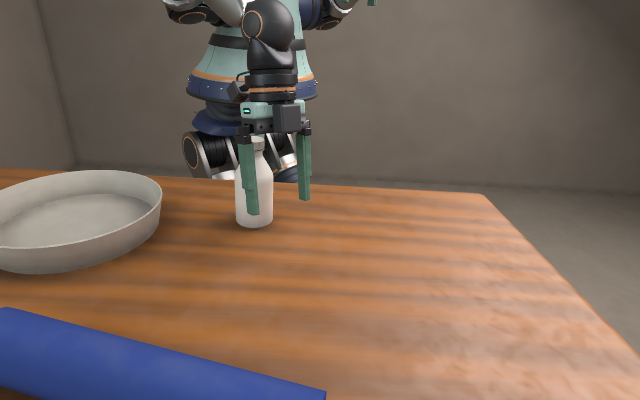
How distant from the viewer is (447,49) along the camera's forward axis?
238.9 centimetres

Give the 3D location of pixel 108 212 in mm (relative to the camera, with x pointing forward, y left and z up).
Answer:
(586, 339, -20)

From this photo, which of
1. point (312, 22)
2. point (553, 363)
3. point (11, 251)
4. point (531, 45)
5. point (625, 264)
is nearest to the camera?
point (553, 363)

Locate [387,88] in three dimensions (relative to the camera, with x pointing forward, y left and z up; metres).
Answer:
(2.492, -0.460, 0.760)

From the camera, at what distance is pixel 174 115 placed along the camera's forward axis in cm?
253.8

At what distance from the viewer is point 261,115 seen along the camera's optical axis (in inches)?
18.21

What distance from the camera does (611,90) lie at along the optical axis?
2.536m

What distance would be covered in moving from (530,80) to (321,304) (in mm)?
2673

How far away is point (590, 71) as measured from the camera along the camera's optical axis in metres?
2.475

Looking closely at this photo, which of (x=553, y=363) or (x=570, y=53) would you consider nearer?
(x=553, y=363)

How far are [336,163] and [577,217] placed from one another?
5.527ft

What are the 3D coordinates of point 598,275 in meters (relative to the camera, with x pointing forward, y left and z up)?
(1.884, -1.436, -0.389)

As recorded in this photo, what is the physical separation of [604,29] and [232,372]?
10.088ft

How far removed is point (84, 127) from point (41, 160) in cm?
36.9

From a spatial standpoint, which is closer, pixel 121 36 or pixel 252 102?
pixel 252 102

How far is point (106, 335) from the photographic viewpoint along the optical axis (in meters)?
0.311

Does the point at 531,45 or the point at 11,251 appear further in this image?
the point at 531,45

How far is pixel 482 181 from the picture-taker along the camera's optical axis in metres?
2.826

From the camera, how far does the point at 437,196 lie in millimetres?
744

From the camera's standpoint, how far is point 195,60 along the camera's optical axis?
7.811ft

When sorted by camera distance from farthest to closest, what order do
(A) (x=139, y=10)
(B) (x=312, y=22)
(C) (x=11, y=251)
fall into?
1. (A) (x=139, y=10)
2. (B) (x=312, y=22)
3. (C) (x=11, y=251)

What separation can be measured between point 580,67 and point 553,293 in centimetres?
264.5

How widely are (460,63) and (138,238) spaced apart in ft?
8.047
